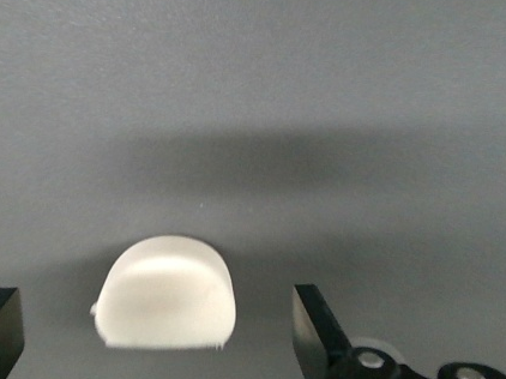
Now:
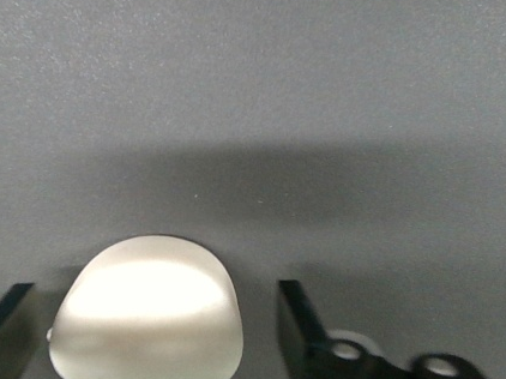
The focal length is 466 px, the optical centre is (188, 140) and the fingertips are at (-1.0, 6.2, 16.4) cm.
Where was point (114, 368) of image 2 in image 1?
[141, 335]
